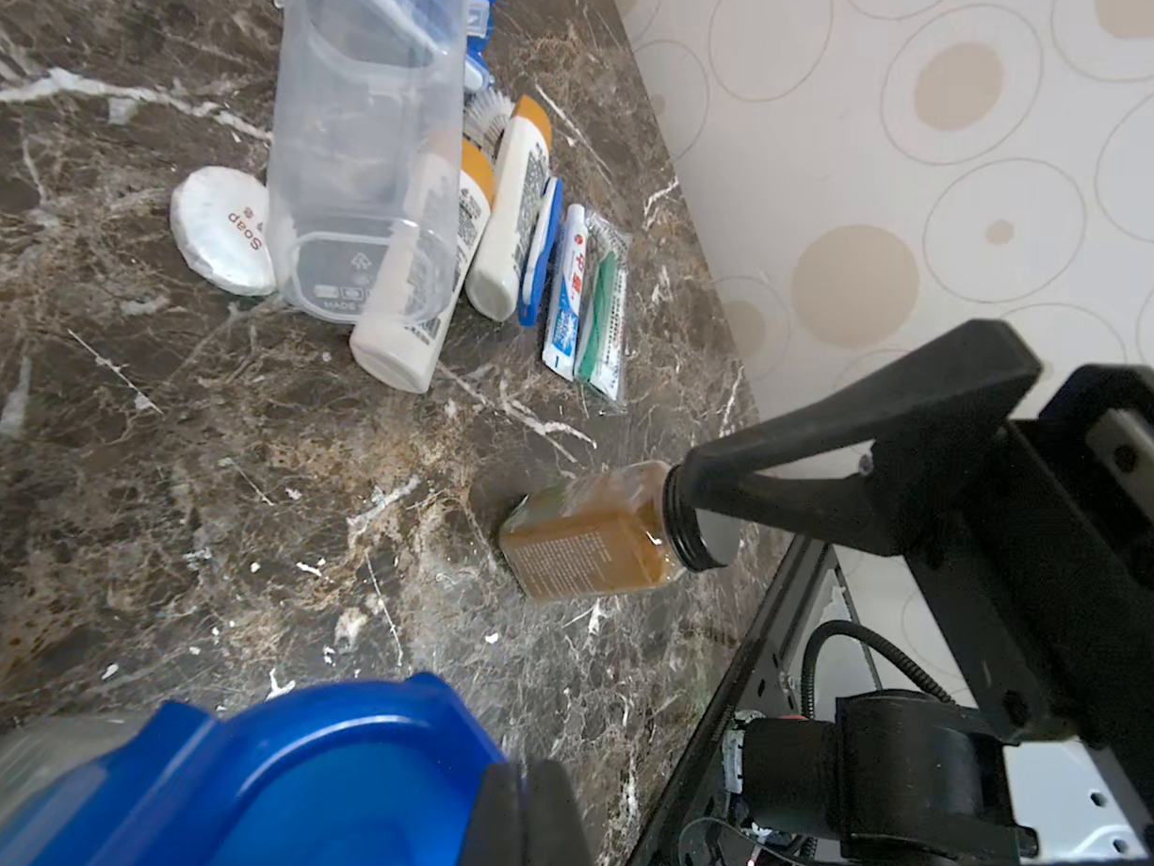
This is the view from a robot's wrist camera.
If you stretched a string from the round soap packet at column 221, row 198 straight to the toothpaste tube at column 567, row 308, how long would it be? (Unit: cm)
Answer: 20 cm.
Next: overall length of the round soap packet at column 221, row 198. (Unit: cm)
Answer: 4 cm.
Give me the range from the camera to the toothpaste tube at column 567, row 308. (Unit: cm)
Answer: 38 cm.
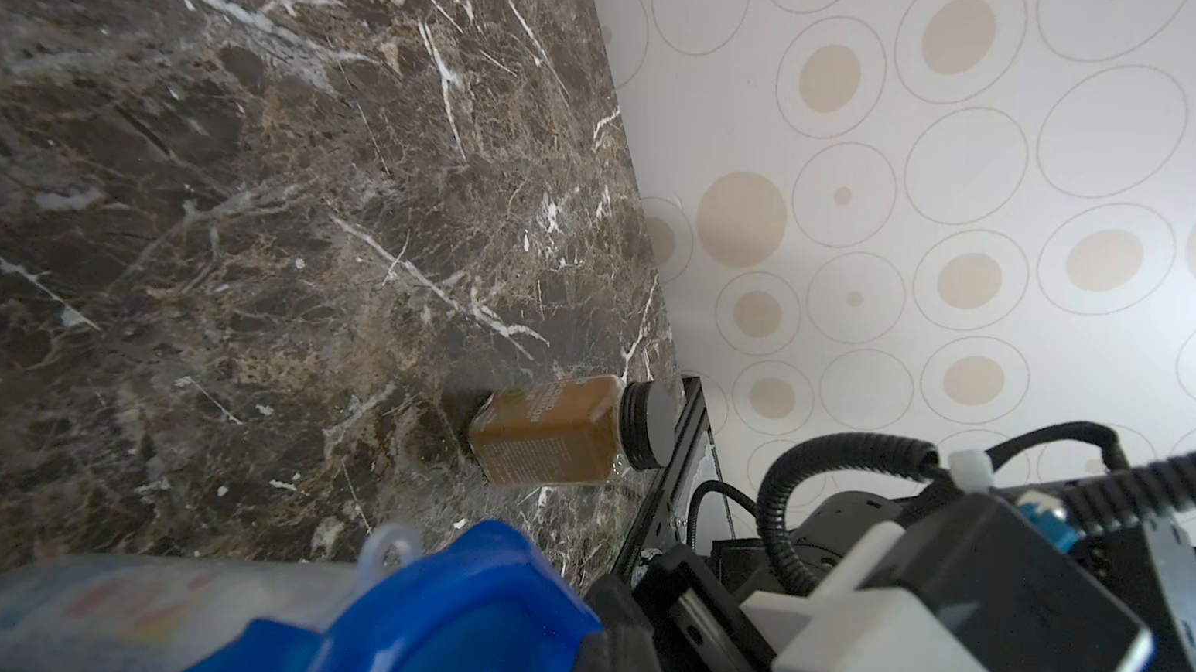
If you stretched a string from the dark lid at column 650, row 413 straight to the brown jar at column 557, row 432, how long would it be? (Unit: cm)
Answer: 5 cm.
Next: overall length of the brown jar at column 557, row 432. (Unit: cm)
Answer: 11 cm.
Give me the range from the camera to the brown jar at column 557, row 432. (Unit: cm)
Answer: 26 cm.
